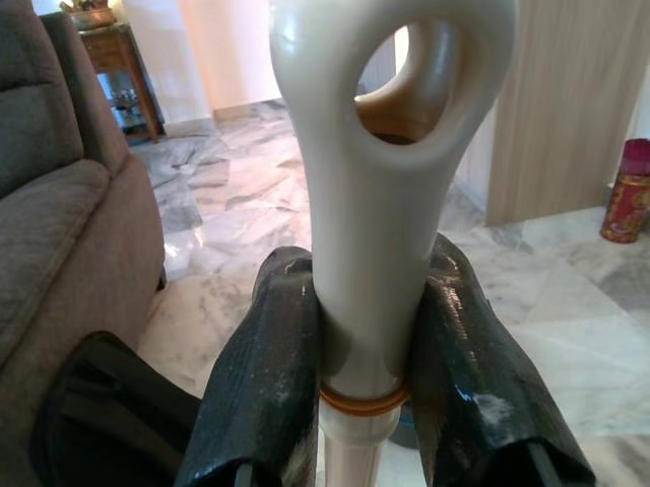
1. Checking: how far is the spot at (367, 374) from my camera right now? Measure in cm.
8
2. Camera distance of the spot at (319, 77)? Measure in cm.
7
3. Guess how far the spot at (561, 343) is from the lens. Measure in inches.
40
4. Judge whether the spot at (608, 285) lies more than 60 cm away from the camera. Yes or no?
Yes
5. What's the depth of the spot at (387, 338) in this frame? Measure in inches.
3
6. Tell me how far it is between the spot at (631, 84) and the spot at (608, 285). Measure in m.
0.61
